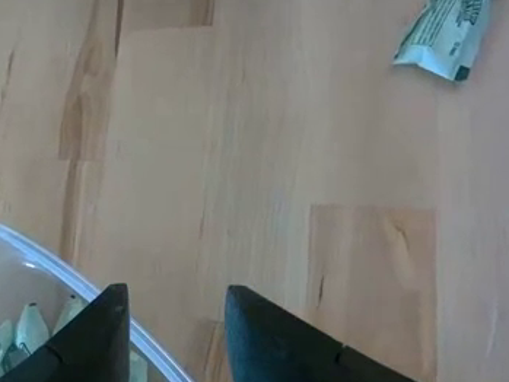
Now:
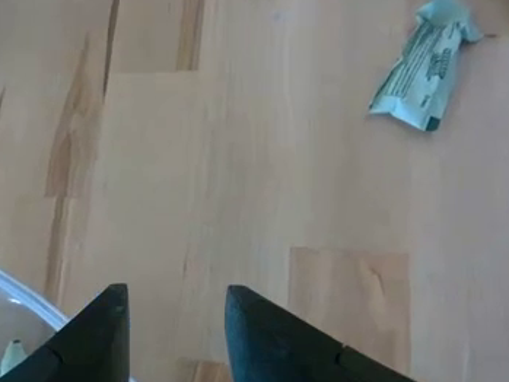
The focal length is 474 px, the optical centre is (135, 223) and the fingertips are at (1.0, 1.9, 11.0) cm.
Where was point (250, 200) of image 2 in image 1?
[268, 158]
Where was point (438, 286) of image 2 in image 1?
[466, 243]
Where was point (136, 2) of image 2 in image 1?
out of view
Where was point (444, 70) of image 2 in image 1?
[475, 15]
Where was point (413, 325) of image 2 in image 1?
[439, 284]
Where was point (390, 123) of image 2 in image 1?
[416, 74]
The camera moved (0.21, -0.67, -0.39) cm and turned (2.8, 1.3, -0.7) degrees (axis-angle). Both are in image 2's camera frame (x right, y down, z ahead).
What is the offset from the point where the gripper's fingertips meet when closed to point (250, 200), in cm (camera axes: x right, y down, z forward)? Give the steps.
Same point in image 1: (268, 158)
Lens distortion: small
Without the rotation = (268, 158) rotated by (-2.8, -1.3, 0.7) degrees = (256, 183)
Shift in y = 183 - 200 = -17 px
Pixels from centre = 183 - 223 = -40 px
Depth = (focal length × move down - pixels from centre × move ahead) / shift = (474 × (-0.67) - (-40) × (-0.39)) / (-17) = (-317.58 - 15.6) / (-17) = -333.18 / (-17) = 19.6 cm
Right of the camera = (x - centre x) × depth / focal length = (250 - 135) × 19.6 / 474 = 4.8 cm
Down from the camera = (y - centre y) × depth / focal length = (200 - 223) × 19.6 / 474 = -1.0 cm
Offset = (right, down, depth) - fingertips = (4.8, -1.0, 19.6) - (1.0, 1.9, 11.0) = (3.8, -2.9, 8.6) cm
If I closed now, would that point be between the fingertips? no
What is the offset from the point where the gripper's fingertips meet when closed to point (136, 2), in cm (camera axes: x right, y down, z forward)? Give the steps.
Same point in image 1: out of view, so can't triangulate
Depth ≈ 23.6 cm
Right of the camera = (x - centre x) × depth / focal length = (136 - 135) × 23.6 / 474 = 0.0 cm
Down from the camera = (y - centre y) × depth / focal length = (2 - 223) × 23.6 / 474 = -11.0 cm
Offset = (right, down, depth) - fingertips = (0.0, -11.0, 23.6) - (1.0, 1.9, 11.0) = (-1.0, -12.9, 12.6) cm
If I closed now, would that point be between the fingertips? no
